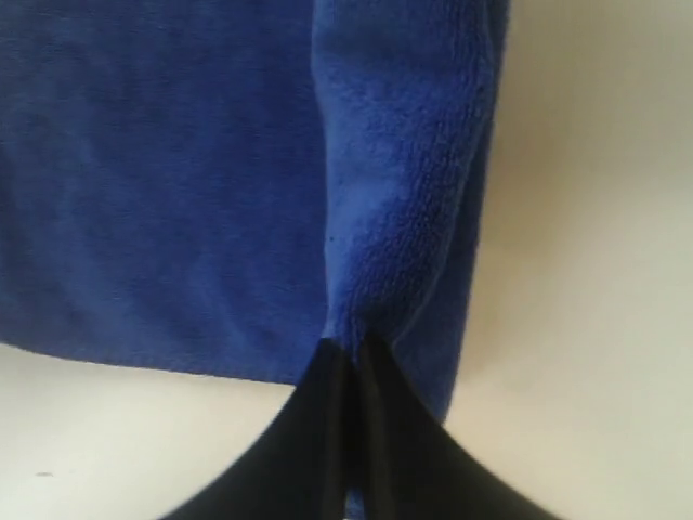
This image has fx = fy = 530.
> What distance separates the towel seen at (195, 164) from the camera, in cm?
approx. 19.2 cm
> How much distance lies between the point at (306, 499) and the towel seen at (195, 164), point to point, in cm?
approx. 15.0 cm
> In this picture, how far from the camera is the point at (295, 459), in cm?
approx. 7.2 cm
> Which one is deeper in the image, the point at (653, 192) or the point at (80, 291)?
the point at (80, 291)
> Answer this for the image: the point at (306, 499) closer to the camera than the point at (637, 160)?
yes
> distance from camera to the point at (632, 415), in cm?
approx. 18.7 cm
> What's the depth to the point at (172, 114), in cm?
approx. 19.1 cm
